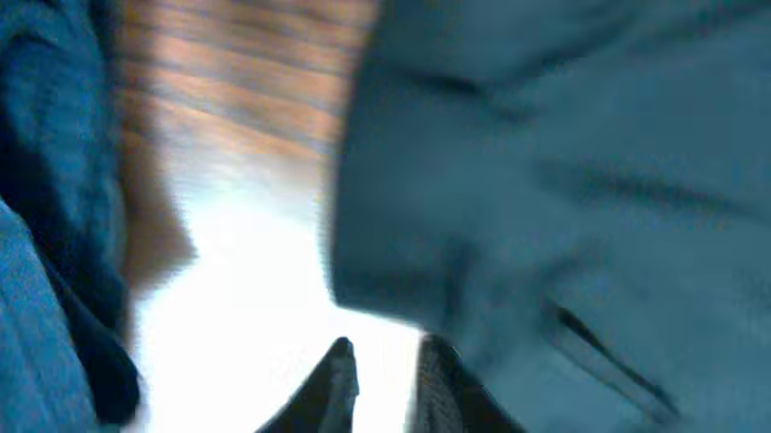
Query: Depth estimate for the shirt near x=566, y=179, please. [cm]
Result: 22 cm.
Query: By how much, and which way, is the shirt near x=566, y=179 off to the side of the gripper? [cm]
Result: Right: 10 cm.
